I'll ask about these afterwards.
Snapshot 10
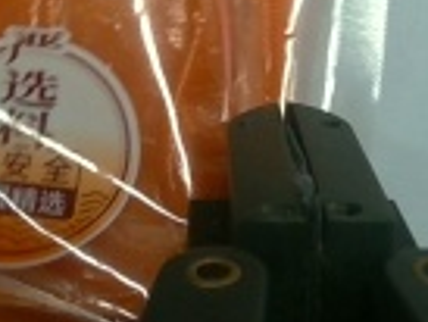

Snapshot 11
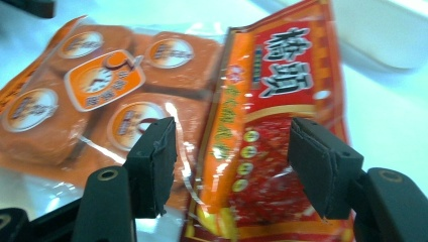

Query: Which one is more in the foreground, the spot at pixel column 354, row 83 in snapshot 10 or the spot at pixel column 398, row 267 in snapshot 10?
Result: the spot at pixel column 398, row 267 in snapshot 10
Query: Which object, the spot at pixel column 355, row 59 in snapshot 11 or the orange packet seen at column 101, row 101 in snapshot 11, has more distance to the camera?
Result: The spot at pixel column 355, row 59 in snapshot 11 sits farther back.
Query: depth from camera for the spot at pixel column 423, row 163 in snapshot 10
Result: It's about 12.6 cm away.
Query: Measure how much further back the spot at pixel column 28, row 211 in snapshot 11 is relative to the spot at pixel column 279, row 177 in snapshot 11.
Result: 3.3 cm.
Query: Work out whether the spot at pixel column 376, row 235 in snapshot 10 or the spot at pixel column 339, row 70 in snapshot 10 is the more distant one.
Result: The spot at pixel column 339, row 70 in snapshot 10, by depth.
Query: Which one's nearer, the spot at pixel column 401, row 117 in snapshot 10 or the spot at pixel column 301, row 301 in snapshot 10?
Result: Going with the spot at pixel column 301, row 301 in snapshot 10.
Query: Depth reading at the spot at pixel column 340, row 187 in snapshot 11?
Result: About 7.1 cm.
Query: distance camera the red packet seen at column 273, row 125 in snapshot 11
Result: 13.4 cm or so.
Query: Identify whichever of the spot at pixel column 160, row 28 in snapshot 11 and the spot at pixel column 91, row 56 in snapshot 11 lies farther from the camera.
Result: The spot at pixel column 160, row 28 in snapshot 11 sits farther back.
